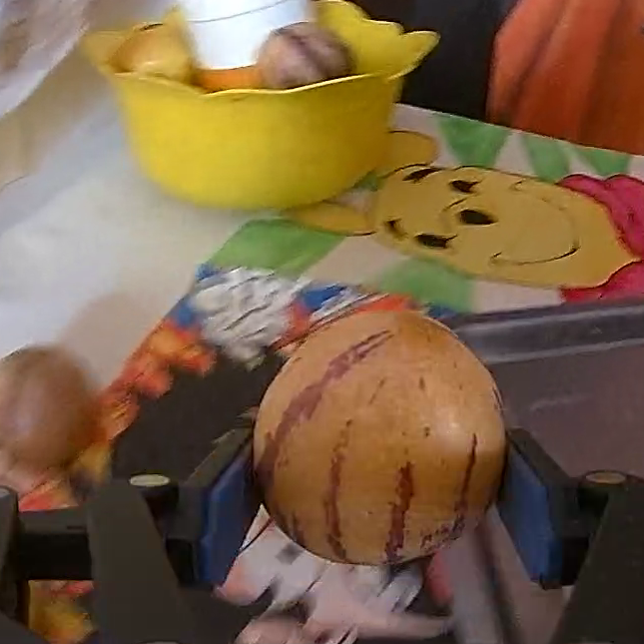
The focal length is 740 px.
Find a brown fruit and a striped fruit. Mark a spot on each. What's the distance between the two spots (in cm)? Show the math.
Brown fruit: at (40, 410), depth: about 25.6 cm
Striped fruit: at (378, 432), depth: about 12.1 cm
Gap across the image: about 13.0 cm
Depth gap = 25.6 - 12.1 = 13.5 cm
Straight-line distance = sqrt(gap across the image^2 + depth gap^2) = sqrt(13.0^2 + 13.5^2) = 18.7 cm
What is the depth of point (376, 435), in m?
0.121
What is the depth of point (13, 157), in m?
0.421
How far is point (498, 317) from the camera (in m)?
0.351
